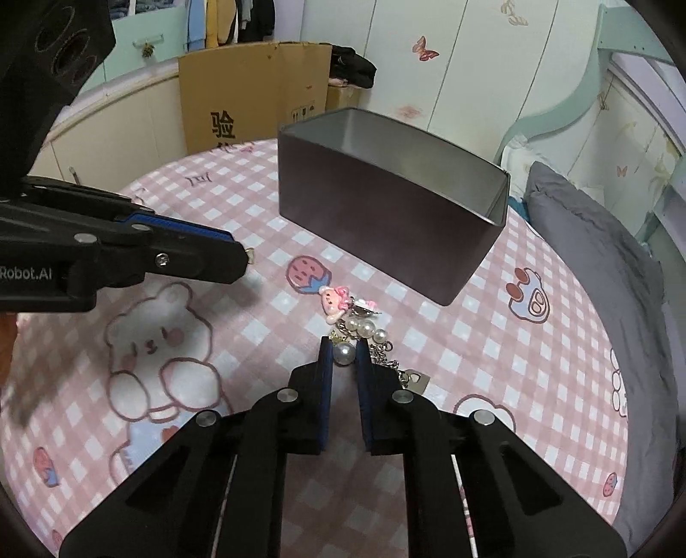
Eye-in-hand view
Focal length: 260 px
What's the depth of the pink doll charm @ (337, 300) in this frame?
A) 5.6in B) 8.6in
A)
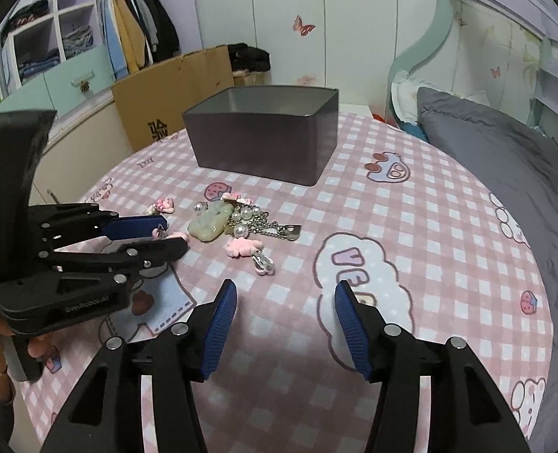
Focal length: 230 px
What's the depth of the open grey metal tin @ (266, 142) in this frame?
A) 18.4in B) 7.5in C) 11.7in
B)
